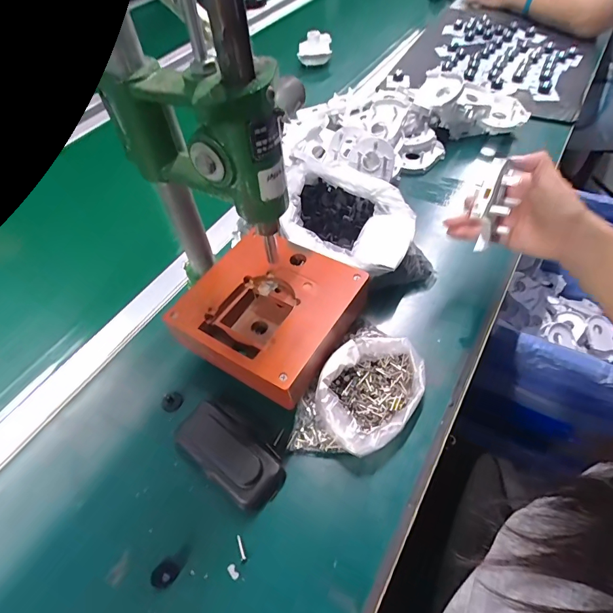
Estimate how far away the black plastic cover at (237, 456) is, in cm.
36.3
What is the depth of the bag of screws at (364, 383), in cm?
38.0
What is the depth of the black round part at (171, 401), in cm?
41.6
